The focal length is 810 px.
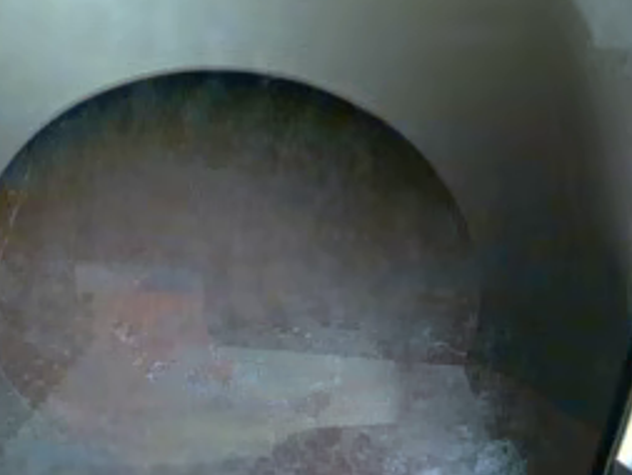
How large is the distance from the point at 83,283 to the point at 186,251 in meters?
0.010

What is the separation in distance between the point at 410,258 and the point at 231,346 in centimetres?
1.9

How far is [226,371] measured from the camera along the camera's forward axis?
80 millimetres

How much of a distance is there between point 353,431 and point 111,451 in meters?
0.025

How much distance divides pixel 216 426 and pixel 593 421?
3.7 centimetres

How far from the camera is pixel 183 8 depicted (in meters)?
0.065

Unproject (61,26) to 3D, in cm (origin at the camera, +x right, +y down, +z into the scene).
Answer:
(-2.1, -1.7, 6.5)

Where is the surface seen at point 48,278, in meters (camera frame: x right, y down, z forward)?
(-0.025, 0.004, 0.074)

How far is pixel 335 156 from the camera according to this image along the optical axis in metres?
0.071

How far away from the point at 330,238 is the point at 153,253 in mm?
16

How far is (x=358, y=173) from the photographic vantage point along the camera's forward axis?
7.2cm

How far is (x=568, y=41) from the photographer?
68 mm

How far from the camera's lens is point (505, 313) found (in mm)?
78

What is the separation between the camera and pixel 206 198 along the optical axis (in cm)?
7.2

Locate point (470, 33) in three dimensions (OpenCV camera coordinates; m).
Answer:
(0.012, -0.017, 0.067)

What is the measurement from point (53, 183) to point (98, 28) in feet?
0.048

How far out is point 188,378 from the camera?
8.0 cm

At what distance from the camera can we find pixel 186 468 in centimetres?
8.5
